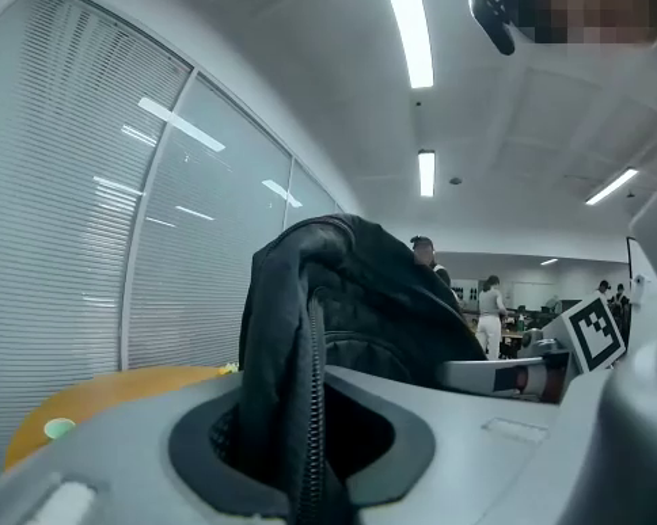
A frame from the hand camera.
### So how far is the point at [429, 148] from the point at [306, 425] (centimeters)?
I'd say 357.1 cm.

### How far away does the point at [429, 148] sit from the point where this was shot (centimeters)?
The depth is 277.4 cm.

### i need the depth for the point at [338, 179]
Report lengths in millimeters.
I'd say 2871 mm.

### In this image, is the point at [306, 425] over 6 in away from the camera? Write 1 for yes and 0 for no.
0

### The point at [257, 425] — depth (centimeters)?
Looks like 6.3 cm.

